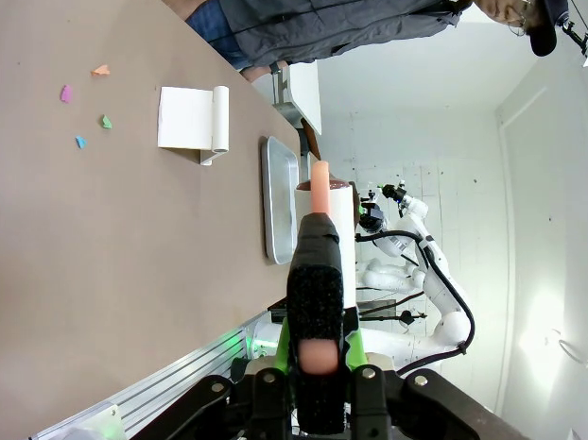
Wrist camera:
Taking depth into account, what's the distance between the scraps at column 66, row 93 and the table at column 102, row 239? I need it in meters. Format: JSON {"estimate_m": 0.18}
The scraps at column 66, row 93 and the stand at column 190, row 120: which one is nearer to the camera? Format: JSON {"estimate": "scraps"}
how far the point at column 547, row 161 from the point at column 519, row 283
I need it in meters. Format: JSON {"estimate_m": 1.39}
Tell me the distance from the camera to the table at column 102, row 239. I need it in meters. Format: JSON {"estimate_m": 0.37}
